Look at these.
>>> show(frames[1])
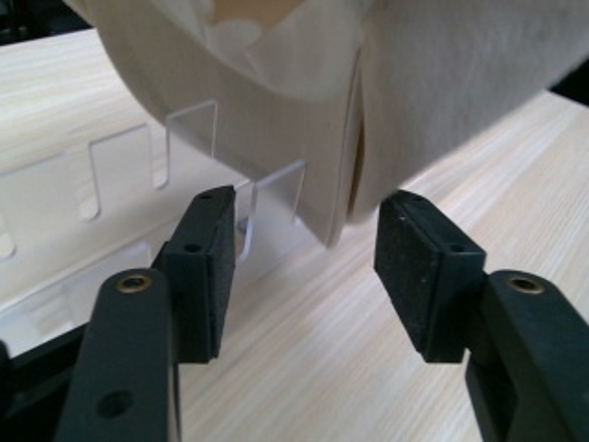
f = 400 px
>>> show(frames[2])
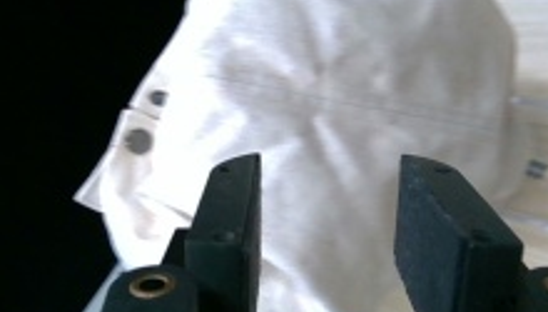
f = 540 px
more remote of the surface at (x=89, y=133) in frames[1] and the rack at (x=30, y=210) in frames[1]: the surface at (x=89, y=133) in frames[1]
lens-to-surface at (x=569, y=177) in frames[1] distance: 31.6 cm
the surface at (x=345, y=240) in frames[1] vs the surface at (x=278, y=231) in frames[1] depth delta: 4.2 cm
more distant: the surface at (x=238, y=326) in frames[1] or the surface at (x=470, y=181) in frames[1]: the surface at (x=470, y=181) in frames[1]
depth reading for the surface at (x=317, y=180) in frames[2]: 19.3 cm
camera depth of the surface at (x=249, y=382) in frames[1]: 17.5 cm
